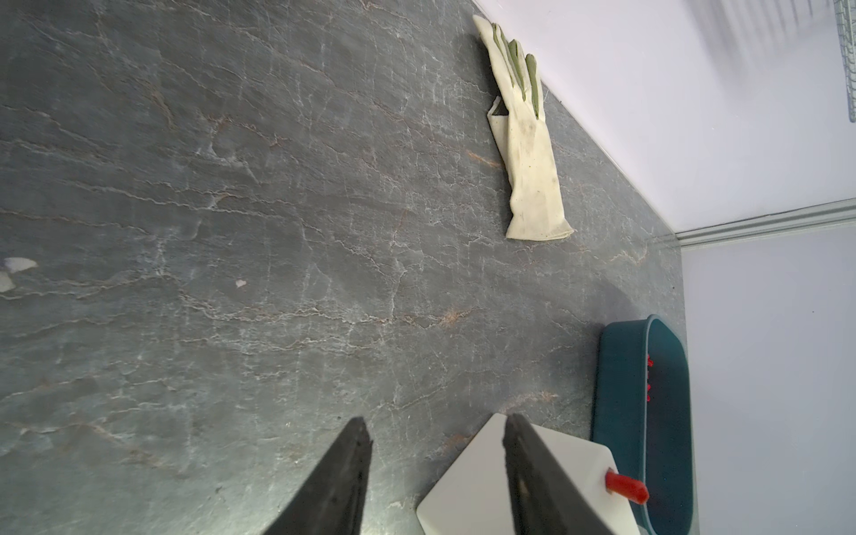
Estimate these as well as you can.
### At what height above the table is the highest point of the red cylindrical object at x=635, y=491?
13.6 cm

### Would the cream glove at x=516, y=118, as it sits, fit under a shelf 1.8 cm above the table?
no

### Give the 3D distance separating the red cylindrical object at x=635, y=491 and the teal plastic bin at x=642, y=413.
21.6 cm

